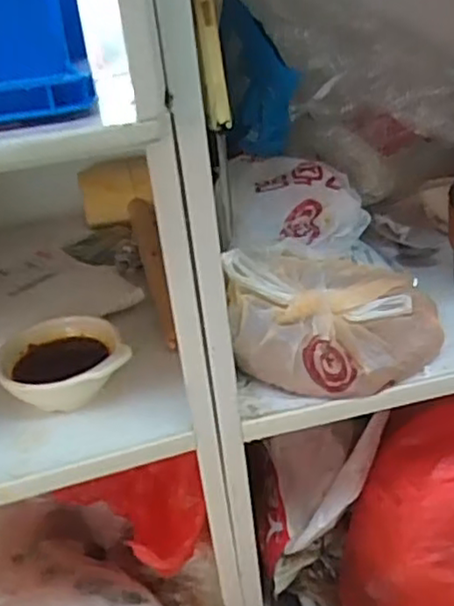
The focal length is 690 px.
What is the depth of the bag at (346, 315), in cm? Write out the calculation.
Opposite edges: (229, 326), (442, 326)
Actual size ≈ 18.5 cm
Size in the image = 442 - 229 = 213 px
Depth = focal length · actual size / size in the image = 690 · 18.5 / 213 = 59.9 cm
